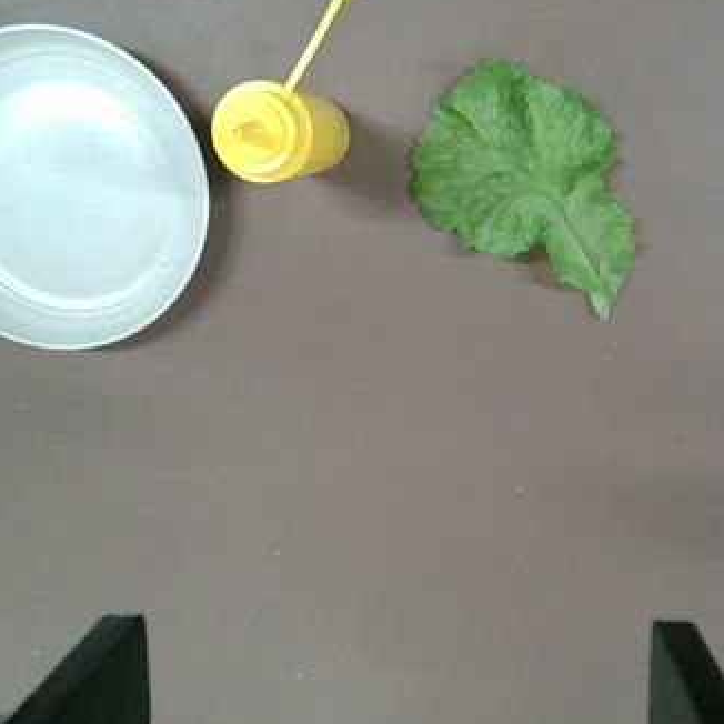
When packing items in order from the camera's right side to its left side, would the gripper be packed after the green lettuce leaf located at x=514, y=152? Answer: yes
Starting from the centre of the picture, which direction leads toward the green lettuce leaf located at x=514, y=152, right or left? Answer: right
